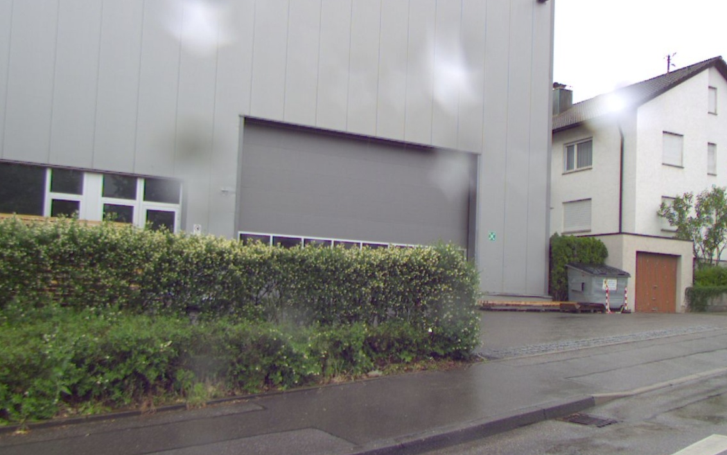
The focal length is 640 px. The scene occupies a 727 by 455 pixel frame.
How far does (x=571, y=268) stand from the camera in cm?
2224

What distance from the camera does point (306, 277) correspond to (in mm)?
8148

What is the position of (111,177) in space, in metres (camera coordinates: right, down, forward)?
(-6.44, -1.23, 16.21)

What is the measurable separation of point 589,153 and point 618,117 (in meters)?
2.27

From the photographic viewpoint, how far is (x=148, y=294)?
753 centimetres

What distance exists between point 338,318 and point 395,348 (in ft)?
2.75

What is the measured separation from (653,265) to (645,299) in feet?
4.23

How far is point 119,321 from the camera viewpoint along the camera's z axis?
6.80 metres

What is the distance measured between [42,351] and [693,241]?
24.2m

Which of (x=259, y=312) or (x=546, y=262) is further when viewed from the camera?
(x=546, y=262)

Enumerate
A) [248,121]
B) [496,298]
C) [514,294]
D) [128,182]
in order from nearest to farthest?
[128,182] → [248,121] → [496,298] → [514,294]

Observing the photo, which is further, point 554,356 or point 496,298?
point 496,298

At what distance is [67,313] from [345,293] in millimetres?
3335

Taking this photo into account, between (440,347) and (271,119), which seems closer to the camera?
(440,347)

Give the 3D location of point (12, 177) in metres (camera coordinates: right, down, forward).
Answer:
(-8.43, -1.15, 15.19)

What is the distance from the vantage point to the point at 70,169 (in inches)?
622

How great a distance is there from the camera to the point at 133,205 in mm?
16290

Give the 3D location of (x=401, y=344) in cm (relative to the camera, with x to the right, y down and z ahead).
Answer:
(49, 148, 839)

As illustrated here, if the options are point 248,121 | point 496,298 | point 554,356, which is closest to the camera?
point 554,356

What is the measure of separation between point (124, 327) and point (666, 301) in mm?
22394

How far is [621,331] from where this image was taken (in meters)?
13.4

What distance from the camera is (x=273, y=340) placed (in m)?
6.93

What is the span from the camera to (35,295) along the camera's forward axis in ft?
22.8
